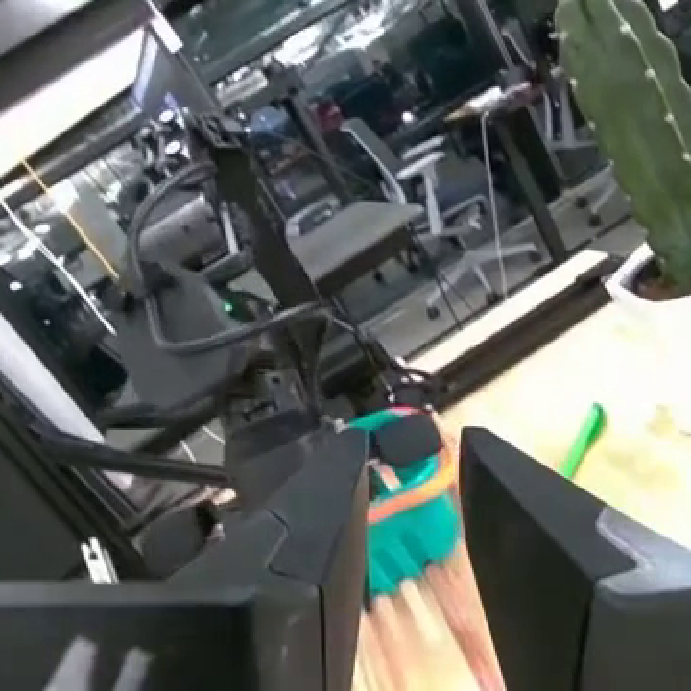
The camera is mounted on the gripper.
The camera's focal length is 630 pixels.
Question: Camera-to-cactus near (620, 56) range?
A. 394 millimetres B. 853 millimetres
Answer: A

Question: Move the jaws to point at the cactus near (620, 56): how far each way?
A. right: 154 millimetres, down: 89 millimetres B. left: 154 millimetres, down: 89 millimetres C. left: 154 millimetres, up: 89 millimetres D. right: 154 millimetres, up: 89 millimetres
Answer: D

